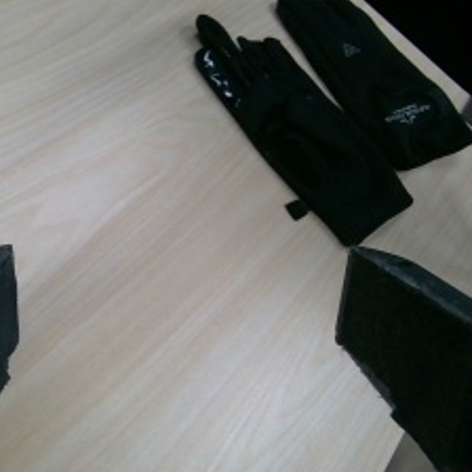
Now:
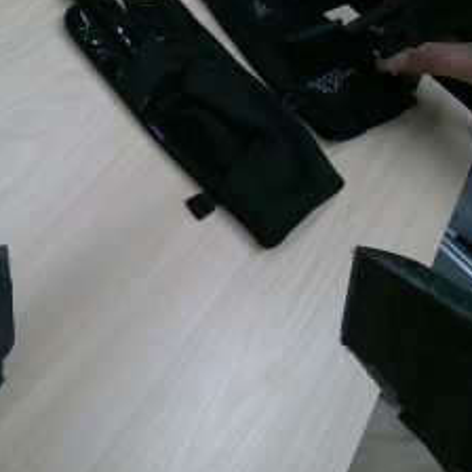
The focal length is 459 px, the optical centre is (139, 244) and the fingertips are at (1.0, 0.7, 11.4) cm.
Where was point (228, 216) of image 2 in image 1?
[318, 219]
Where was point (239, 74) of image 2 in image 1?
[328, 107]
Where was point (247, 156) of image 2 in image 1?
[334, 173]
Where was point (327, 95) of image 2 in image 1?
[401, 128]
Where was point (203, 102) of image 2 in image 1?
[300, 128]
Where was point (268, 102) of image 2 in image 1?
[351, 130]
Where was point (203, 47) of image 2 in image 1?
[300, 84]
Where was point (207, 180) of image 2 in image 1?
[302, 190]
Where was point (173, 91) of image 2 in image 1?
[278, 119]
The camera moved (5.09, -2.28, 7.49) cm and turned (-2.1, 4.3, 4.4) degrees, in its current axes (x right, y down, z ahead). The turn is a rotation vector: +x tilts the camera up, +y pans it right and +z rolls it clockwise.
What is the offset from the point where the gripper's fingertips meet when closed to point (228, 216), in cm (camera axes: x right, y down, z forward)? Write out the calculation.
In image 1: (318, 219)
Lens distortion: small
With the camera's turn undone = (318, 219) rotated by (2.1, -4.3, -4.4) degrees = (277, 191)
Disparity in x = 277 - 228 = 49 px
Pixels from centre = 277 - 139 = 138 px
Depth = (focal length * move right - pixels from centre * move ahead) / disparity = (459 * 5.09 - 138 * 7.49) / 49 = (2336.31 - 1033.62) / 49 = 1302.69 / 49 = 26.6 cm
Right of the camera = (x - centre x) * depth / focal length = (228 - 139) * 26.6 / 459 = 5.2 cm
Down from the camera = (y - centre y) * depth / focal length = (216 - 244) * 26.6 / 459 = -1.6 cm
Offset = (right, down, depth) - fingertips = (5.2, -1.6, 26.6) - (1.0, 0.7, 11.4) = (4.2, -2.3, 15.2) cm
Between the fingers? no
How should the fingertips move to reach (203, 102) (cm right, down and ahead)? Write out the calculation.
In image 1: (300, 128)
Lens distortion: small
With the camera's turn undone = (300, 128) rotated by (2.1, -4.3, -4.4) degrees = (254, 102)
Disparity in x = 254 - 203 = 51 px
Pixels from centre = 254 - 139 = 115 px
Depth = (focal length * move right - pixels from centre * move ahead) / disparity = (459 * 5.09 - 115 * 7.49) / 51 = (2336.31 - 861.35) / 51 = 1474.96 / 51 = 28.9 cm
Right of the camera = (x - centre x) * depth / focal length = (203 - 139) * 28.9 / 459 = 4.0 cm
Down from the camera = (y - centre y) * depth / focal length = (102 - 244) * 28.9 / 459 = -8.9 cm
Offset = (right, down, depth) - fingertips = (4.0, -8.9, 28.9) - (1.0, 0.7, 11.4) = (3.0, -9.6, 17.5) cm
Between the fingers? no
